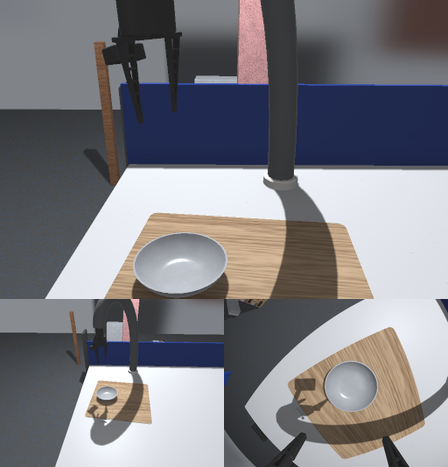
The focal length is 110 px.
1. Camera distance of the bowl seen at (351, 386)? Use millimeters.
350 millimeters
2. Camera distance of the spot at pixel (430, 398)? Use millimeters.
319 millimeters
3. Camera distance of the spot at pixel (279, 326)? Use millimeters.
1216 millimeters
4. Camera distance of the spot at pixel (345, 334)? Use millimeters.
318 millimeters
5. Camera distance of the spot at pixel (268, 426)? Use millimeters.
475 millimeters
